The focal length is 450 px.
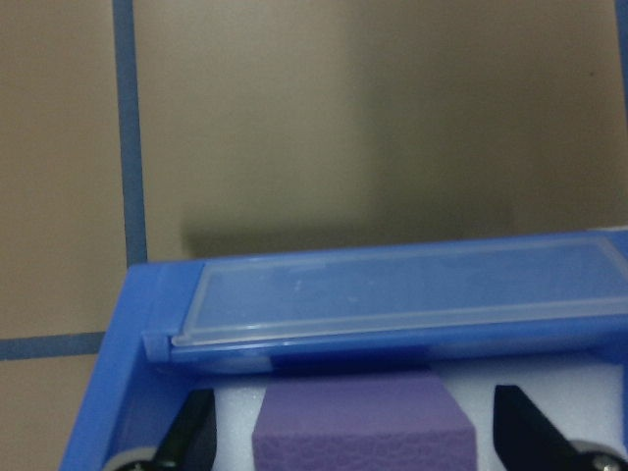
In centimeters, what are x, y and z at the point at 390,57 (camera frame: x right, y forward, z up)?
(3.6, 22.7, 8.9)

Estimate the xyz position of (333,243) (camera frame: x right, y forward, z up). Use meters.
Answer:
(0.008, 0.228, -0.004)

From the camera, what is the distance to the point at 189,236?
0.751 ft

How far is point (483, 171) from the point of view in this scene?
224 millimetres

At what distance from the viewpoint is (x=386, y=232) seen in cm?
22.6

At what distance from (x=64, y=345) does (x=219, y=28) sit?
178 mm

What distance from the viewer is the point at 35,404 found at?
22.7cm

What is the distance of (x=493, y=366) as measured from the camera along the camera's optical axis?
0.602ft

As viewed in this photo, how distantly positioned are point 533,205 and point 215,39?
180 mm

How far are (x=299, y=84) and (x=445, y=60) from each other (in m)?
0.074

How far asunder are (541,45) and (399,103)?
0.075m

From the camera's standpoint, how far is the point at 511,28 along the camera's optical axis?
8.87 inches

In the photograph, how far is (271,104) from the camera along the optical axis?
9.02 inches

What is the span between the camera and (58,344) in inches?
8.96

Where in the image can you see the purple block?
(363, 427)
